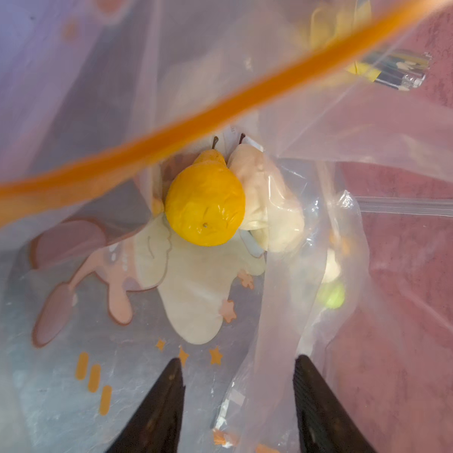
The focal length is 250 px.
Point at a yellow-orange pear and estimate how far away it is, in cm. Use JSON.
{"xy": [205, 203], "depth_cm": 20.8}
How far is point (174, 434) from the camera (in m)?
0.084
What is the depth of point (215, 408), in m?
0.327
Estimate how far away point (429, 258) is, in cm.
66.6
